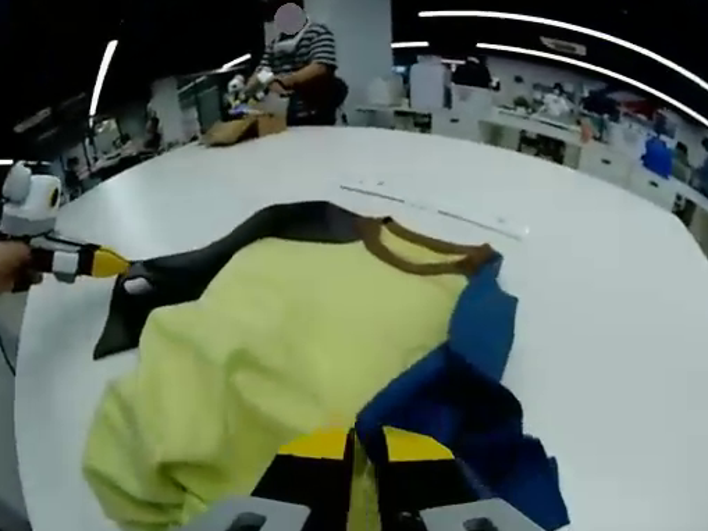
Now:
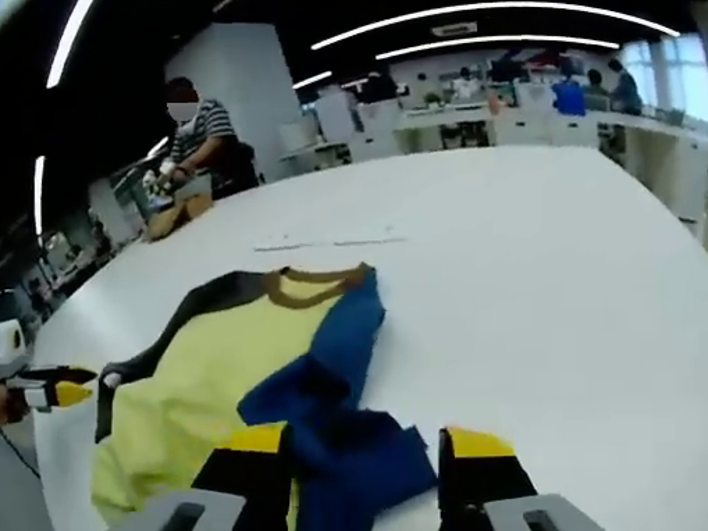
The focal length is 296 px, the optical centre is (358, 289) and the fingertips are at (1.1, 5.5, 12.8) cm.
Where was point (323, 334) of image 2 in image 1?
[461, 322]
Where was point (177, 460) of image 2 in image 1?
[235, 451]
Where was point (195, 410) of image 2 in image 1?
[273, 379]
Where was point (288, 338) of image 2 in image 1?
[400, 307]
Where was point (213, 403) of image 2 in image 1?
[291, 373]
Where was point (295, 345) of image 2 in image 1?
[412, 320]
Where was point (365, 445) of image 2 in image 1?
[508, 475]
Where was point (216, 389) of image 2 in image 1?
[295, 353]
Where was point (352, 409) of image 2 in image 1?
[518, 431]
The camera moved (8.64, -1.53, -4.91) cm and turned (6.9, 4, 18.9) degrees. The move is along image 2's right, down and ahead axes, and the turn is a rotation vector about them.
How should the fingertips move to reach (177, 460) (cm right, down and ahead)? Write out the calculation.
In image 1: (235, 451)
Lens distortion: too large to triangulate
Depth ≈ 14.1 cm
Right of the camera ≈ -11.7 cm
Down from the camera ≈ 11.1 cm
Offset = (right, down, depth) - fingertips = (-11.7, 11.1, 14.1) - (1.1, 5.5, 12.8) = (-12.8, 5.6, 1.3) cm
Would the fingertips close on that exact spot? no
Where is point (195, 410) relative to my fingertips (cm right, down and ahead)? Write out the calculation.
In image 1: (273, 379)
Lens distortion: too large to triangulate
Depth ≈ 17.7 cm
Right of the camera ≈ -11.7 cm
Down from the camera ≈ 8.7 cm
Offset = (right, down, depth) - fingertips = (-11.7, 8.7, 17.7) - (1.1, 5.5, 12.8) = (-12.8, 3.2, 4.9) cm
Would the fingertips close on that exact spot? no
